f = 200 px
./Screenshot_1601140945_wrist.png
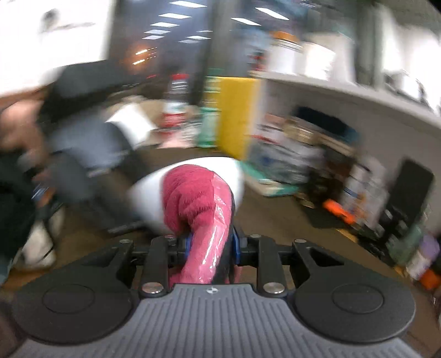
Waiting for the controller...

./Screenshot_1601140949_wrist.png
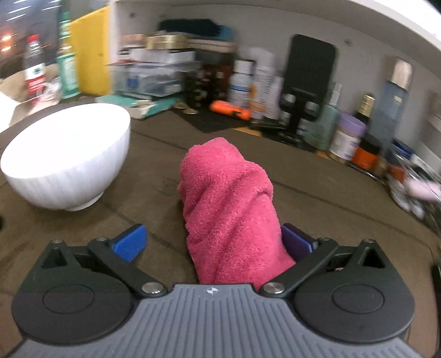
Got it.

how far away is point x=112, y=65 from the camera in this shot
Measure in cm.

Approximately 33.5 cm.

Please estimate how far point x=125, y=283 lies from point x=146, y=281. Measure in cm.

Approximately 0.7 cm.

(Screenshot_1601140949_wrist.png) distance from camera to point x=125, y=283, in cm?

Approximately 6.0 cm.

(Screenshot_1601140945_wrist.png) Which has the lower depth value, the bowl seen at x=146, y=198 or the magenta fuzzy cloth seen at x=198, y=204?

The magenta fuzzy cloth.

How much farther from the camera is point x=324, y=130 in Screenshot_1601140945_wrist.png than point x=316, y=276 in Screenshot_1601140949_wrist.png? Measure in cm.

36.3 cm.

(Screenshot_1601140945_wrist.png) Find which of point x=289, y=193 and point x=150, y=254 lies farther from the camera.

Point x=289, y=193.

